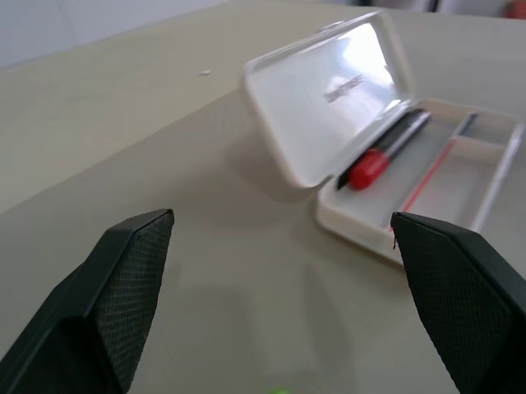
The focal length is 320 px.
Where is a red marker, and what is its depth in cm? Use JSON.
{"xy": [375, 160], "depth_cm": 23.6}
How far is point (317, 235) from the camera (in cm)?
20.5
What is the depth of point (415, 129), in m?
0.277
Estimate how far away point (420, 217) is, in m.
0.091
